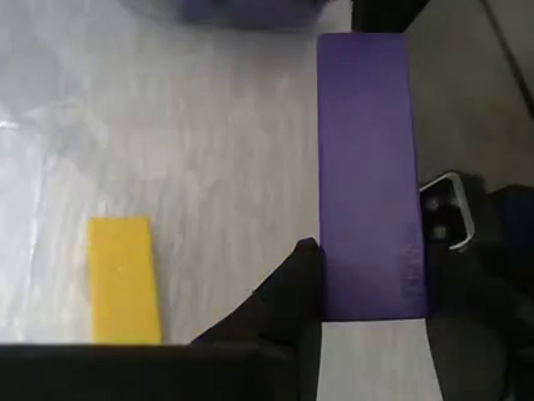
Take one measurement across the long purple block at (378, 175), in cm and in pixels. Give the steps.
Physical size ≈ 2.4 cm
Edge pixels: (319, 179), (416, 173)
Size in pixels = √((416 - 319)² + (179 - 173)²) = 97 px
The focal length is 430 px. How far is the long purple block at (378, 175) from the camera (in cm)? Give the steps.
Depth = focal length · physical size / size in pixels = 430 · 2.4 / 97 = 10.6 cm
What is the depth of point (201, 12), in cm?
27.0
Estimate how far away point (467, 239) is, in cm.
23.2
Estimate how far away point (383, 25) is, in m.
0.132
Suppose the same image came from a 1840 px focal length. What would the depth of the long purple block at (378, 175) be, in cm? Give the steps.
Depth = focal length · physical size / size in pixels = 1840 · 2.4 / 97 = 45.5 cm
